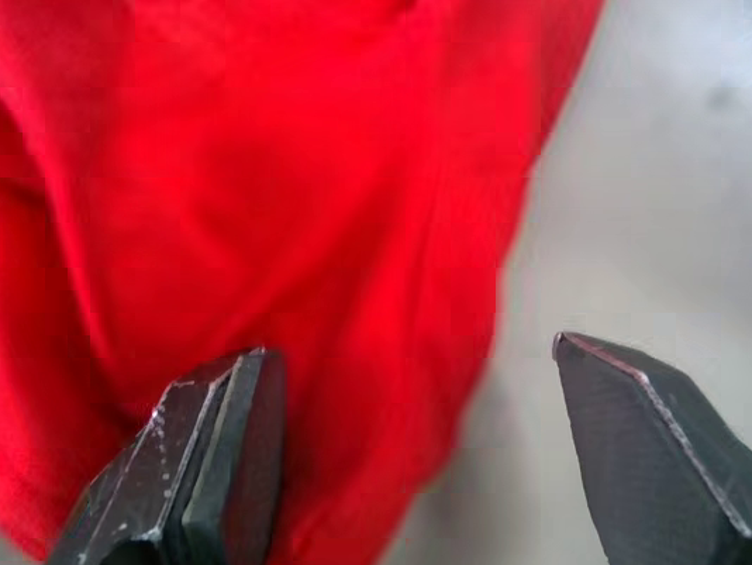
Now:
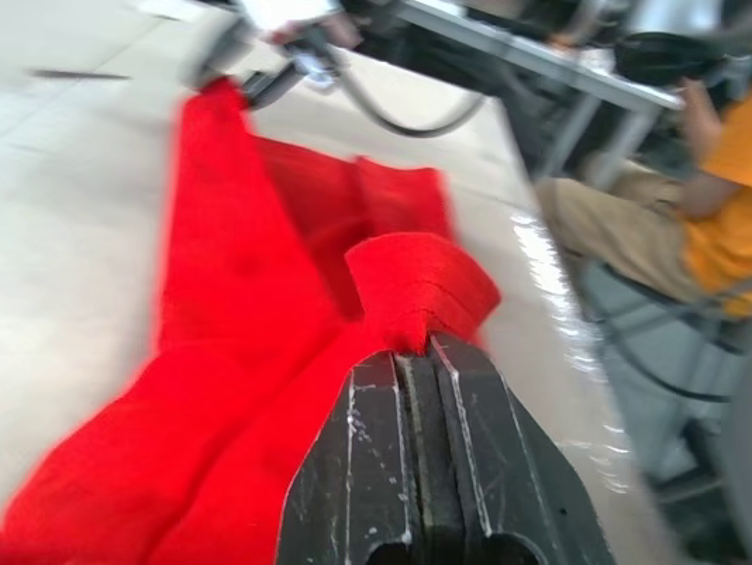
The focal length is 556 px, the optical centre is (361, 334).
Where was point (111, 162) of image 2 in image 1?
out of view
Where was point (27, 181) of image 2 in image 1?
out of view
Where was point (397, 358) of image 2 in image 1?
on the gripper
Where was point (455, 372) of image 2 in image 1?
on the gripper
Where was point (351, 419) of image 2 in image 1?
on the gripper
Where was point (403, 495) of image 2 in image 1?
on the gripper
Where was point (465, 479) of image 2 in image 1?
on the gripper
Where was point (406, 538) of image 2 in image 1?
on the gripper
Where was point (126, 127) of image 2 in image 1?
out of view
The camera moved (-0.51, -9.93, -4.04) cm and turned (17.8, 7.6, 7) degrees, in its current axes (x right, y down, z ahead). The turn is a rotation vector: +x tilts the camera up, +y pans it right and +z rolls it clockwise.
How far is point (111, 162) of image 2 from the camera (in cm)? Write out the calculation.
Same point in image 1: out of view, so can't triangulate
Estimated depth ≈ 33.2 cm
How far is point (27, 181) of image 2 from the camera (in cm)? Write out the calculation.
Same point in image 1: out of view, so can't triangulate
Estimated depth ≈ 29.5 cm
